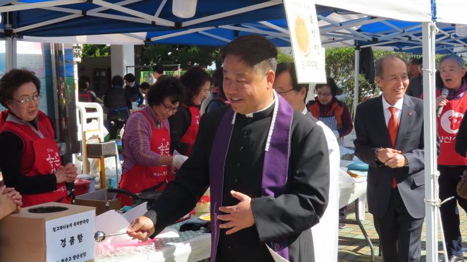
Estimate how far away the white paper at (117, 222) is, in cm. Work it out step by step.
Endpoints: (95, 221), (147, 210)
Physical span ≈ 25.9 cm
Span in the image = sqrt((147 - 95)^2 + (221 - 210)^2) = 53 px
Focal length ≈ 590 px
Depth = focal length * physical span / span in the image = 590 * 25.9 / 53 = 288.3 cm
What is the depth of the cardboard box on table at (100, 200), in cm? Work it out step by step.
Endpoints: (75, 204), (115, 193)
Physical span ≈ 26.7 cm
Span in the image = sqrt((115 - 75)^2 + (204 - 193)^2) = 41 px
Depth = focal length * physical span / span in the image = 590 * 26.7 / 41 = 384.2 cm
